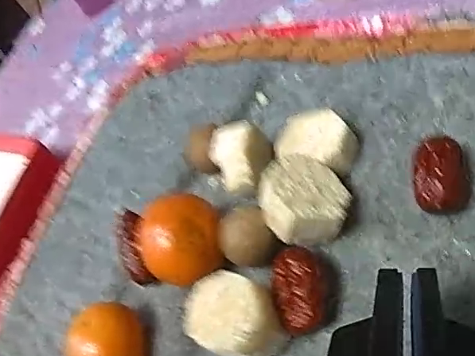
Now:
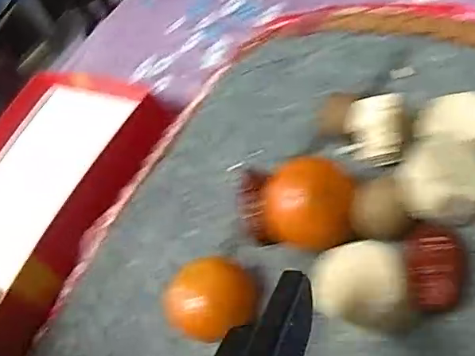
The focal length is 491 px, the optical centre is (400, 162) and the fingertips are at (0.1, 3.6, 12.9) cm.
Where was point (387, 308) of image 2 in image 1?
[256, 335]
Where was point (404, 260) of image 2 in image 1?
[267, 285]
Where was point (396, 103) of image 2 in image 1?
[250, 131]
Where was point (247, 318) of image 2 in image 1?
out of view
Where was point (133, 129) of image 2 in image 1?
[27, 183]
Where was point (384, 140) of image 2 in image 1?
[244, 168]
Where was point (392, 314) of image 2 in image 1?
[261, 341]
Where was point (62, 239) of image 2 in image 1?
out of view
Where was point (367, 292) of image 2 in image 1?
[236, 321]
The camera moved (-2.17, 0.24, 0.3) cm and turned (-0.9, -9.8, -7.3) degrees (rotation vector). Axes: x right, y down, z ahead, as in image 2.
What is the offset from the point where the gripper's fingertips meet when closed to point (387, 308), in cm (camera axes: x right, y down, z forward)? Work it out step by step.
Same point in image 1: (256, 335)
Lens distortion: too large to triangulate
Depth ≈ 13.6 cm
Right of the camera ≈ -0.4 cm
Down from the camera ≈ 4.2 cm
Offset = (right, down, depth) - fingertips = (-0.4, 4.2, 13.6) - (0.1, 3.6, 12.9) = (-0.5, 0.6, 0.7) cm
Is that point where the fingertips would close? maybe
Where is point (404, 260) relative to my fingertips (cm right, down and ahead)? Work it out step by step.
Same point in image 1: (267, 285)
Lens distortion: too large to triangulate
Depth ≈ 15.0 cm
Right of the camera = (x - centre x) * depth / focal length = (404 - 400) * 15.0 / 491 = 0.1 cm
Down from the camera = (y - centre y) * depth / focal length = (260 - 162) * 15.0 / 491 = 3.0 cm
Offset = (right, down, depth) - fingertips = (0.1, 3.0, 15.0) - (0.1, 3.6, 12.9) = (0.0, -0.6, 2.1) cm
Is that point where the fingertips would close? no
